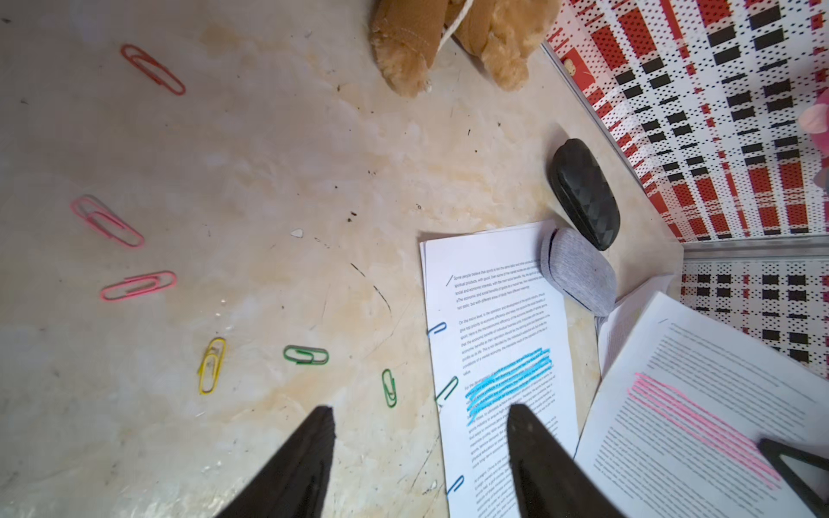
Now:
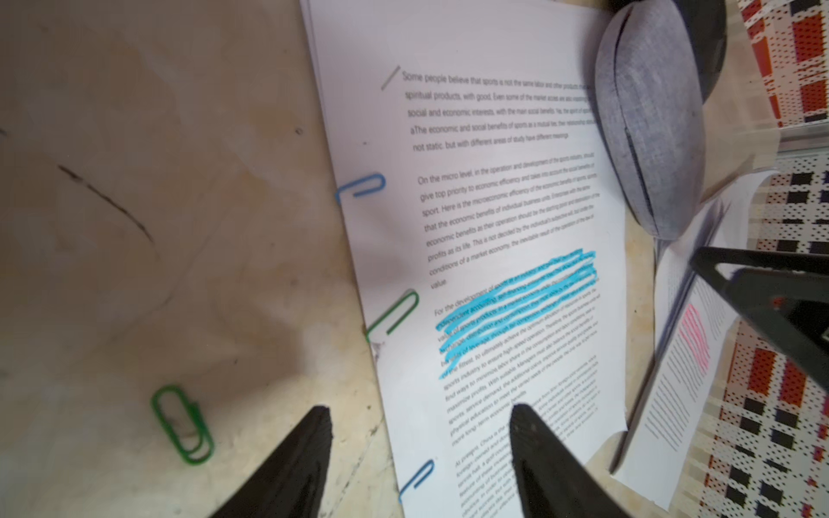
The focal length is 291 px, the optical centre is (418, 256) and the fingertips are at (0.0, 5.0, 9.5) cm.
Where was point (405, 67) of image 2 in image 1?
[454, 274]
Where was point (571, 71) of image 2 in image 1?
[528, 256]
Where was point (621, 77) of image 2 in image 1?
[554, 276]
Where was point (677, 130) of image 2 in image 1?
[588, 284]
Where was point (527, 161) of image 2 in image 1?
[508, 304]
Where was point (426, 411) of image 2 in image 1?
[459, 445]
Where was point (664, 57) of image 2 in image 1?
[572, 264]
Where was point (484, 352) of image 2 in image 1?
[489, 411]
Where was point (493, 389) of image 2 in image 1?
[494, 435]
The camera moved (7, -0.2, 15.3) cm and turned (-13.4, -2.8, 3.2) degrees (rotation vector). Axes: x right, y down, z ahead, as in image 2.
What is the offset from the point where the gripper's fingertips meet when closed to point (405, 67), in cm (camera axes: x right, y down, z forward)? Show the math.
In image 1: (454, 274)
Lens distortion: small, but non-square pixels can throw off triangulation
Depth by eye: about 11.7 cm
Right of the camera: about -0.6 cm
Down from the camera: about -7.1 cm
From the fingertips = (right, down, depth) - fingertips = (-0.6, -7.1, 11.7) - (0.0, 5.0, 9.5) = (-0.6, -12.1, 2.2) cm
If I closed now, would that point be between the fingertips? no
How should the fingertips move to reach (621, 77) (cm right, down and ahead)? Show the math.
In image 1: (554, 276)
Lens distortion: small, but non-square pixels can throw off triangulation
Depth by eye: about 15.7 cm
Right of the camera: about 10.9 cm
Down from the camera: about -9.1 cm
From the fingertips = (right, down, depth) - fingertips = (10.9, -9.1, 15.7) - (0.0, 5.0, 9.5) = (10.9, -14.1, 6.2) cm
If I closed now, would that point be between the fingertips? no
